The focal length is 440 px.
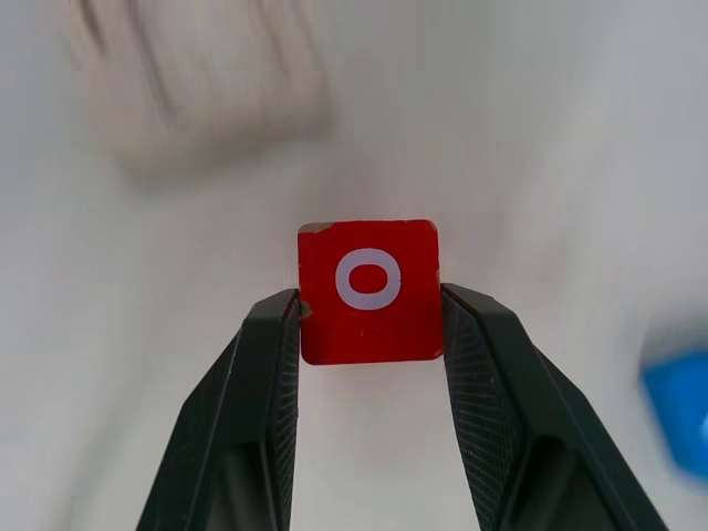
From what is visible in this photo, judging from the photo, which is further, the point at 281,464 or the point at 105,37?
the point at 105,37

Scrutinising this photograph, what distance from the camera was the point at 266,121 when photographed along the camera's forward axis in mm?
152

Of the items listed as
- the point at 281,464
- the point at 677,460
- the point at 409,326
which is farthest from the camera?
the point at 677,460

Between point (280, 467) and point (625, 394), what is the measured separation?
0.447 feet

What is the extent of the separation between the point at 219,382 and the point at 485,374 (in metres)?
0.042

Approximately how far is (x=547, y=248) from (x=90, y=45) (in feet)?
0.565

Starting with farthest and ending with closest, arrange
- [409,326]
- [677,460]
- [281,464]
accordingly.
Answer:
[677,460], [409,326], [281,464]

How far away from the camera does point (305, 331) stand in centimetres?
9.7

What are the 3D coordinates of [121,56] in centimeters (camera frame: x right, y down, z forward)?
(-7.7, -7.0, 14.9)

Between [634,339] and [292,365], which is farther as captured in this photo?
[634,339]

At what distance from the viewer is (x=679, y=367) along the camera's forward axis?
0.145 metres

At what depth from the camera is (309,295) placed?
98 millimetres

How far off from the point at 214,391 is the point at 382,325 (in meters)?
0.041

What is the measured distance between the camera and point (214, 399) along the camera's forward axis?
65mm

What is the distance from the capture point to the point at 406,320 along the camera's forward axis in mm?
97

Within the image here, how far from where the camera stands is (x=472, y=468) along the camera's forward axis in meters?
0.076

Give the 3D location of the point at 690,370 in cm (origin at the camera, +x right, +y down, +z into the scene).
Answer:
(11.3, 3.5, 14.4)

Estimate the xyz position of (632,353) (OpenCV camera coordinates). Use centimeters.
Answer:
(10.0, 3.2, 15.3)

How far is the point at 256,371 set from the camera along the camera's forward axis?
0.067 m

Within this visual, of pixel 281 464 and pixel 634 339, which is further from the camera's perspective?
pixel 634 339

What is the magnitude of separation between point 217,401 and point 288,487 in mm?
21

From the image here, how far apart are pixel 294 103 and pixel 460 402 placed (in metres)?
0.115

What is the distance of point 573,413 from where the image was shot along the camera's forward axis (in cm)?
6.1
